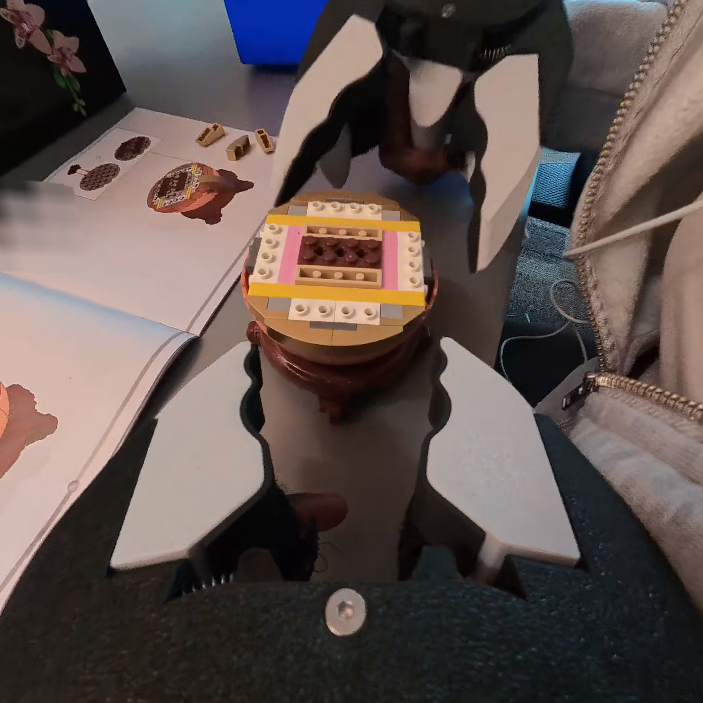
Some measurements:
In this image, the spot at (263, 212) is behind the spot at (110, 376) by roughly 0.078 m.
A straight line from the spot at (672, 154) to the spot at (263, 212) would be 0.217 m long.
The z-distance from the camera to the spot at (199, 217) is 0.246 m.
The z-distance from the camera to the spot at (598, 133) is 0.238 m.
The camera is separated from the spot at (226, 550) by 0.064 m.
